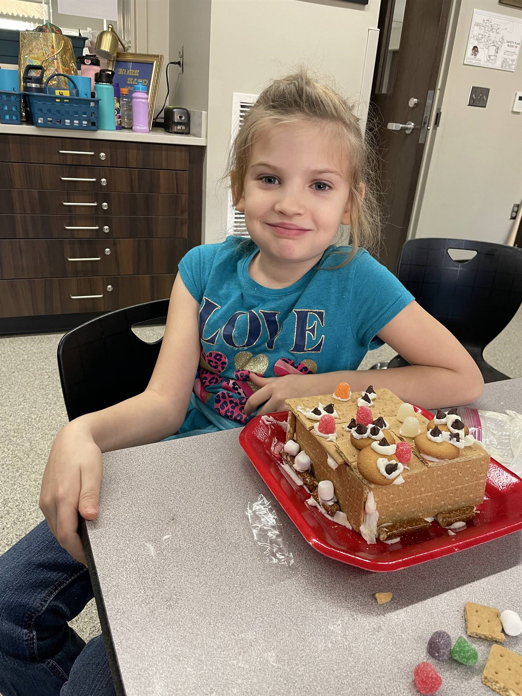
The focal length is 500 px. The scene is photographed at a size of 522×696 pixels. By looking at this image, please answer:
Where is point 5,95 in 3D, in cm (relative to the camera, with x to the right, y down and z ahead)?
(-105, -104, 207)

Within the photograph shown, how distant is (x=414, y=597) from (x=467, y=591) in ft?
0.17

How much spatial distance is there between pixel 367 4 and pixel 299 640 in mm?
2767

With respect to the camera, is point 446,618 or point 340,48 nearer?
point 446,618

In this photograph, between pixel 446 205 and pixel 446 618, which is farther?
pixel 446 205

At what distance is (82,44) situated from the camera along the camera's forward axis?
101 inches

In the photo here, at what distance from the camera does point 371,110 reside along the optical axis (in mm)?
3145

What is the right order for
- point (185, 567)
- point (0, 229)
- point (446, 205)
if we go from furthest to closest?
point (446, 205) > point (0, 229) > point (185, 567)

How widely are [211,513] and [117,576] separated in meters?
0.12

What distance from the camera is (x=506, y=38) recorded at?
10.2 ft

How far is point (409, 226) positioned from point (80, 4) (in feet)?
7.61

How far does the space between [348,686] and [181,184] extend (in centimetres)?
237

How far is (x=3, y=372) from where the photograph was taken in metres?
2.19

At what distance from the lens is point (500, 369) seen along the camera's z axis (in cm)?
258

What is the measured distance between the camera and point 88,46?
99.8 inches

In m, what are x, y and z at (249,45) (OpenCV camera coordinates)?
(-0.05, -1.38, 2.30)

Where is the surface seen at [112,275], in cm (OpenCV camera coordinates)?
(-74, -36, 251)

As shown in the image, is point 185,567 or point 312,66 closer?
point 185,567

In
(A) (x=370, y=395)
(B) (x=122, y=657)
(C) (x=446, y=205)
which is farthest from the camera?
(C) (x=446, y=205)

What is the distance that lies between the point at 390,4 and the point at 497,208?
1553 millimetres

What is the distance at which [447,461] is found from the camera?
1.71 feet

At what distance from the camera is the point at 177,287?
0.95m

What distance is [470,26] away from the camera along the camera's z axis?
9.77 feet
